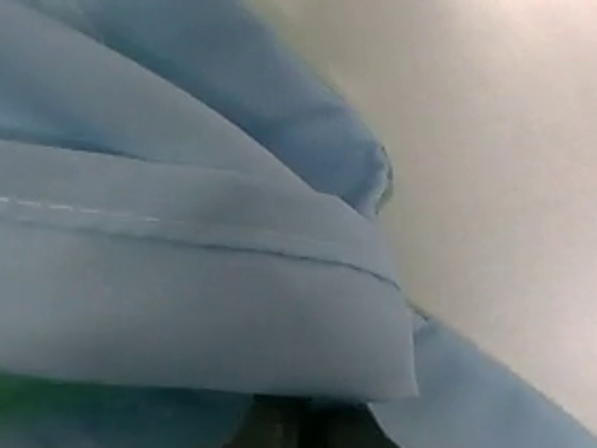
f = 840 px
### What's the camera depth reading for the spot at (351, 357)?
4.8 inches

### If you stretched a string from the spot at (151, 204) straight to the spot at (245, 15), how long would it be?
1.4 inches

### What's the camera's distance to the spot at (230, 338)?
4.9 inches

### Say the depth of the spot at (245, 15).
5.4 inches

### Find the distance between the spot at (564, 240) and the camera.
6.1 inches

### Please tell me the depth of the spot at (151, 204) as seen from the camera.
5.0 inches

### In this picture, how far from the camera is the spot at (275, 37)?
5.5 inches

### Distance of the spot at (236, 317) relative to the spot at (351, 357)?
0.7 inches

